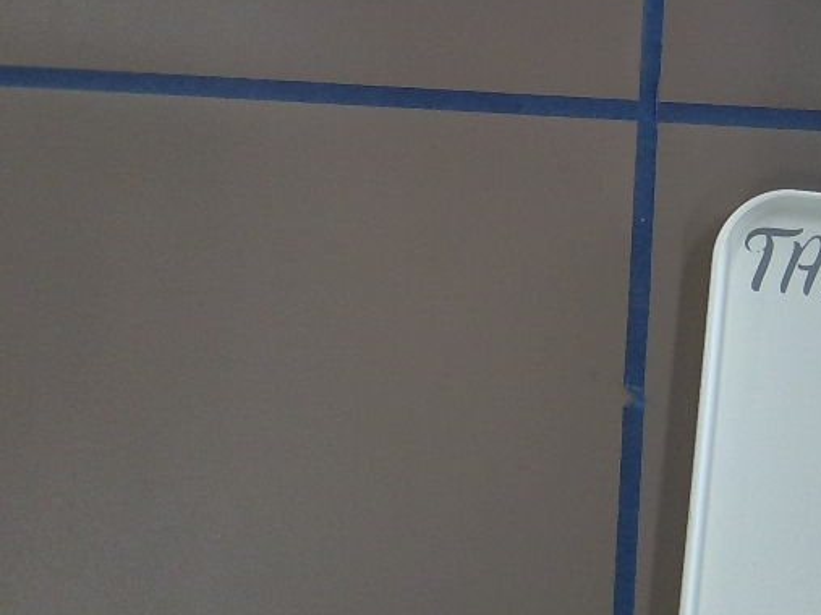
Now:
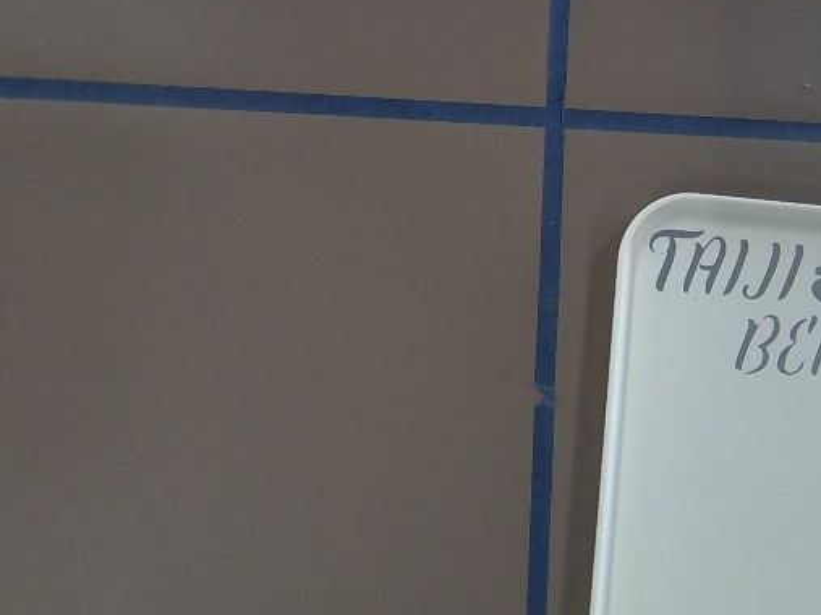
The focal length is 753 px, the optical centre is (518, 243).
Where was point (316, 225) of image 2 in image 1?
[406, 220]
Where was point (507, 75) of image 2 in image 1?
[599, 67]
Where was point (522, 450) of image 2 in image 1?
[610, 451]
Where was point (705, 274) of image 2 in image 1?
[803, 274]
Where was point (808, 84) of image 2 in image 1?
out of view
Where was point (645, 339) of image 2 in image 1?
[739, 340]
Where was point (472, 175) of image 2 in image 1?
[562, 170]
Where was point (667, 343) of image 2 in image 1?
[763, 346]
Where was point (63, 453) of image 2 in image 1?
[159, 441]
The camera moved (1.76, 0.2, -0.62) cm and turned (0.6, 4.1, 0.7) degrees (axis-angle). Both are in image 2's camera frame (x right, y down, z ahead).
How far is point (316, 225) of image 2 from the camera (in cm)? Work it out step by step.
In image 1: (406, 220)
Lens distortion: small
Without the rotation = (406, 220) rotated by (-0.6, -4.1, -0.7) degrees = (350, 229)
Shift in x = 350 - 316 = 34 px
Pixels from centre = 350 - 518 = -168 px
Depth = (focal length × move right - pixels from centre × move ahead) / shift = (753 × 1.76 - (-168) × (-0.62)) / 34 = (1325.28 - 104.16) / 34 = 1221.12 / 34 = 35.9 cm
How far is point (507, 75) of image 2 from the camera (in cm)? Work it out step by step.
In image 1: (599, 67)
Lens distortion: small
Without the rotation = (599, 67) rotated by (-0.6, -4.1, -0.7) degrees = (543, 76)
Shift in x = 543 - 507 = 36 px
Pixels from centre = 543 - 518 = 25 px
Depth = (focal length × move right - pixels from centre × move ahead) / shift = (753 × 1.76 - 25 × (-0.62)) / 36 = (1325.28 - (-15.5)) / 36 = 1340.78 / 36 = 37.2 cm
